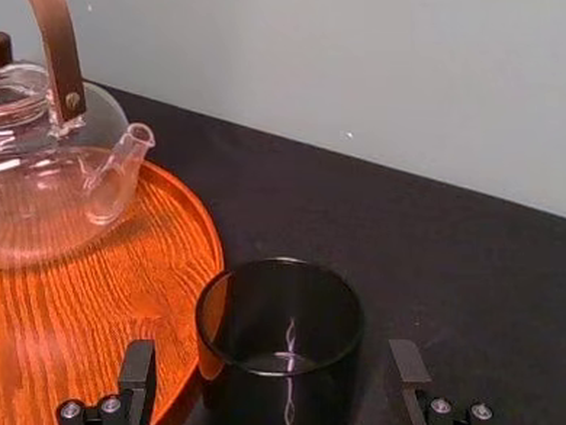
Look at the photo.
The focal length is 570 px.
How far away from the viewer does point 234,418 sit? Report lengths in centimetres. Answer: 22.4 centimetres.
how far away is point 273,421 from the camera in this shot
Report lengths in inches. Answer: 8.5 inches.
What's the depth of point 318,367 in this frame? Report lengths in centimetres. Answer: 20.4 centimetres.
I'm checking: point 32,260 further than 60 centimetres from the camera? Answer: No.
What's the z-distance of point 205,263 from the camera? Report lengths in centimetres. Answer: 33.5 centimetres.
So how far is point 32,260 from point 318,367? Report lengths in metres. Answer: 0.189 metres.
